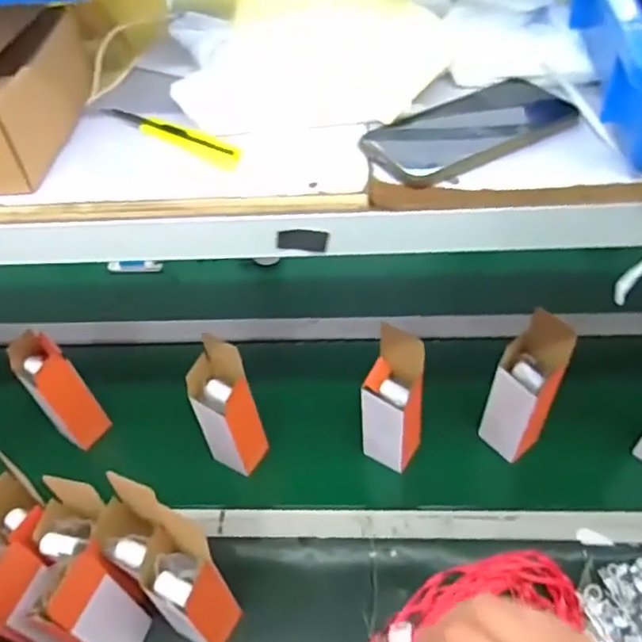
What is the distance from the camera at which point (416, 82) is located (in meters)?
0.483

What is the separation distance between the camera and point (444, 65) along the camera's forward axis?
19.62 inches

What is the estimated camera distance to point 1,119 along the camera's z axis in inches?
16.21

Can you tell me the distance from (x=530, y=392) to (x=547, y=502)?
343mm

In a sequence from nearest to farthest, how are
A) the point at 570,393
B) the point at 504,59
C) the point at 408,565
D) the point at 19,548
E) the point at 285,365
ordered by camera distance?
the point at 504,59 → the point at 19,548 → the point at 408,565 → the point at 570,393 → the point at 285,365

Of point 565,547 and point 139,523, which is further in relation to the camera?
point 565,547

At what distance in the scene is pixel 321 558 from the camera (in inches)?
31.66

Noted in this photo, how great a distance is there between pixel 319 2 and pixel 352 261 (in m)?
0.663

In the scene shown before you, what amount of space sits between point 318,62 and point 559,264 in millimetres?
589

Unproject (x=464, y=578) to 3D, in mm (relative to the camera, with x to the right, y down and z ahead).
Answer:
(181, 325, 765)

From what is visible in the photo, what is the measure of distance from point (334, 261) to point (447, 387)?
0.316 m

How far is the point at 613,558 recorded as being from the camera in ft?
2.562

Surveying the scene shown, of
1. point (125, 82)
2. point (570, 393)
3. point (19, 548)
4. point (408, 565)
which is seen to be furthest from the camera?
point (570, 393)

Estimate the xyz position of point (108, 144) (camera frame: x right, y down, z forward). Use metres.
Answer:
(-0.171, -0.142, 0.488)

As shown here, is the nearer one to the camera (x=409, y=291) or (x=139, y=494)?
(x=139, y=494)

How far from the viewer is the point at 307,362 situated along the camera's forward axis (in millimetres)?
1051

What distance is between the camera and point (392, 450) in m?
0.837

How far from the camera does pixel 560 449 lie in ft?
3.165

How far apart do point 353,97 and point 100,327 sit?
2.363 feet

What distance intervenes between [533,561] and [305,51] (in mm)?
650

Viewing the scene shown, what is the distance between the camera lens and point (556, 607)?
72.9 centimetres

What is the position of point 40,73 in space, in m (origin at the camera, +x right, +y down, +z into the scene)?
(-0.209, -0.184, 0.452)

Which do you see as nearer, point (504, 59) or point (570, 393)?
point (504, 59)
